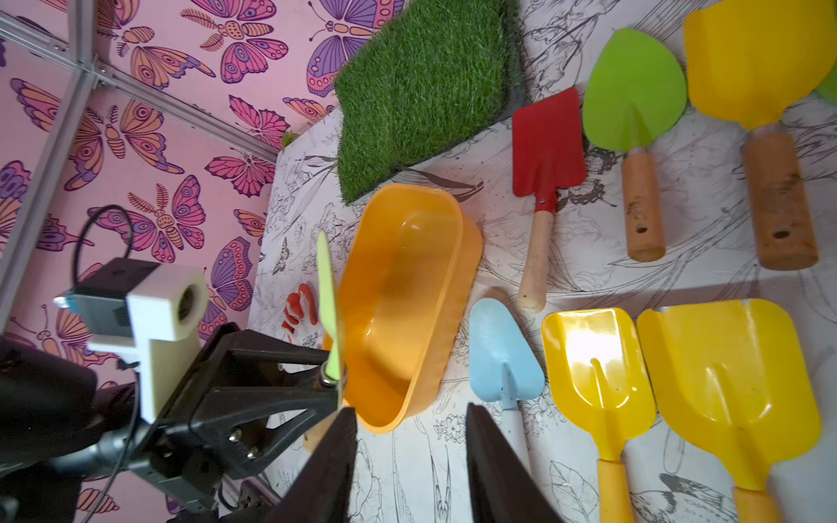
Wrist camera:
Question: Suppose you drive the end effector forward by 50 centimeters. Would you still come up short of the yellow-orange storage box seen at (x=408, y=295)? Answer yes or no.
Answer: no

Question: Where is the yellow-orange storage box seen at (x=408, y=295) left-right relative to the gripper fingers, and how far, in centimetres?
Answer: left: 0.6 centimeters

